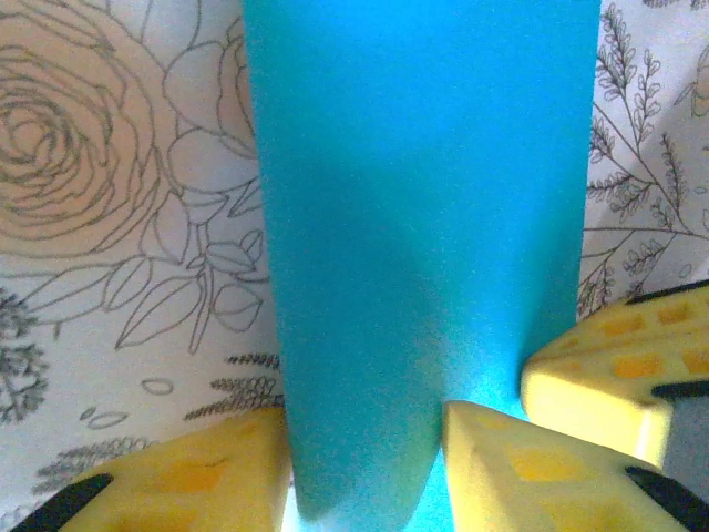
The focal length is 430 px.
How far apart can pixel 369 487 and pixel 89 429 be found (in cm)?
5.8

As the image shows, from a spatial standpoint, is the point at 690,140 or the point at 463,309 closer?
the point at 463,309

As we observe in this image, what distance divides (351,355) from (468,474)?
0.030m

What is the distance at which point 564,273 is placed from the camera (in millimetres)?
115

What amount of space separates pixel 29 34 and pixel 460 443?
0.310 ft

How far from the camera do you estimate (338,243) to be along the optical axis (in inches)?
3.10

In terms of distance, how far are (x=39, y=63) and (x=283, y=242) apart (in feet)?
0.144

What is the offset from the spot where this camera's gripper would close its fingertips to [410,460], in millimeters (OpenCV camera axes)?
(10, 10, 5)

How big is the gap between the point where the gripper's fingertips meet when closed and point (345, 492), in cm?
1.6

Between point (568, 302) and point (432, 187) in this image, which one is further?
point (568, 302)

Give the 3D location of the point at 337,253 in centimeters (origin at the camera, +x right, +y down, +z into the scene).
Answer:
(-0.4, -0.2, 7.9)

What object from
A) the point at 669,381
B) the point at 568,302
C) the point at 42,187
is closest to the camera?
the point at 42,187

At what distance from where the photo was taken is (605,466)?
2.51 inches

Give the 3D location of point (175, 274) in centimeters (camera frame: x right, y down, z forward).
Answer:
(-3.3, 0.1, 7.7)

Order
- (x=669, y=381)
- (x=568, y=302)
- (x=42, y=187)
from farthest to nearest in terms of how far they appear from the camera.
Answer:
(x=568, y=302) > (x=669, y=381) > (x=42, y=187)

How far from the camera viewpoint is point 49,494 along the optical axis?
0.255 ft

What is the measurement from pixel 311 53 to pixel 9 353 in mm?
69

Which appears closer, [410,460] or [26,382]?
[26,382]

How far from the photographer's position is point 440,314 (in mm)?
93

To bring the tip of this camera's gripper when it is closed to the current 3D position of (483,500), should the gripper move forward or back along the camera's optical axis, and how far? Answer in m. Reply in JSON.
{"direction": "back", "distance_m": 0.028}

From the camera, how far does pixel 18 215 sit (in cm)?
6.6

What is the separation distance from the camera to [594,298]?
125 millimetres

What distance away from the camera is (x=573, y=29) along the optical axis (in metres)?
0.092

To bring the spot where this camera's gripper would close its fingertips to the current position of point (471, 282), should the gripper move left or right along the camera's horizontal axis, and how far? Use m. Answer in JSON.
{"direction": "right", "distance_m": 0.023}

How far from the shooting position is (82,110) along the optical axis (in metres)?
0.066

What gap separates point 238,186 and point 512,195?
0.192ft

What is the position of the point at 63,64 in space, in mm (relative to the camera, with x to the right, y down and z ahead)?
(-44, -30, 63)
